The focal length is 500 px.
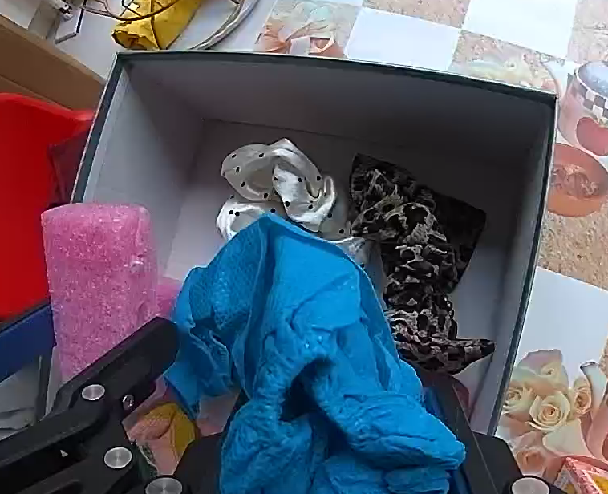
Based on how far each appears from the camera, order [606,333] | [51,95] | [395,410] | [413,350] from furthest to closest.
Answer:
1. [51,95]
2. [606,333]
3. [413,350]
4. [395,410]

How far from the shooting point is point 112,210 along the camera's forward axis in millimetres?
158

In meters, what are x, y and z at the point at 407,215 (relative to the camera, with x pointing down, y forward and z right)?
(-0.014, 0.218, 0.046)

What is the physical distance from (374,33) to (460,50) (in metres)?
0.055

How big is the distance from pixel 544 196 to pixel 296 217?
119mm

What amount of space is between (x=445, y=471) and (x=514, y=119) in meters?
0.159

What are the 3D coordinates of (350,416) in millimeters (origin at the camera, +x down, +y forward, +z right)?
(28, 77, 7)

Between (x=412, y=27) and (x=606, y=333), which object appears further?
(x=412, y=27)

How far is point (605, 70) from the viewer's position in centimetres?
24.3

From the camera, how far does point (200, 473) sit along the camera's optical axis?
0.083 meters

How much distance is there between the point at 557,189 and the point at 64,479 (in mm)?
261

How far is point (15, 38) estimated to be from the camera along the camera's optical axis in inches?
26.71

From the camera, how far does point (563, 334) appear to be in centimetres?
23.7

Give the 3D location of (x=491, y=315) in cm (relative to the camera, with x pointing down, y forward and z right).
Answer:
(3.6, 24.7, 9.9)

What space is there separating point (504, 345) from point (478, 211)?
10.0cm

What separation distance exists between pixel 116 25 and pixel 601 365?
1.243 m

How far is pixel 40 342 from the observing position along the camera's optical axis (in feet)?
0.549

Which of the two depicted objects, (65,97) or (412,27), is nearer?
(412,27)

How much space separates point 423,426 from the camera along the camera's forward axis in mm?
77

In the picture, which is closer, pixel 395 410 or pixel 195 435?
pixel 395 410

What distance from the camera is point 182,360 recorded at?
24.0cm

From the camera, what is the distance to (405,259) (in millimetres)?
217

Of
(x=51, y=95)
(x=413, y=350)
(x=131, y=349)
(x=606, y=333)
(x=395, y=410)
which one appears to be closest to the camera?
(x=395, y=410)
